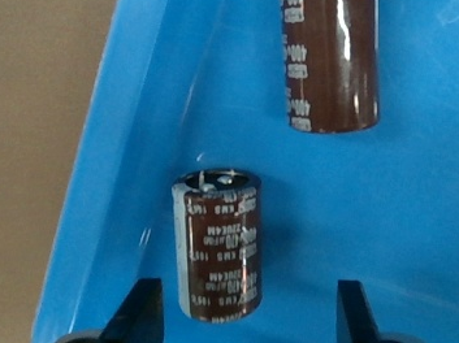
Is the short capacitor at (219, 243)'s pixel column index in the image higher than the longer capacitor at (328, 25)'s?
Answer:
no
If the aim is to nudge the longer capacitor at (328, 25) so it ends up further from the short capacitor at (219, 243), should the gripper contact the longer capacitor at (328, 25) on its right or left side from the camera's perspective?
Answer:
left
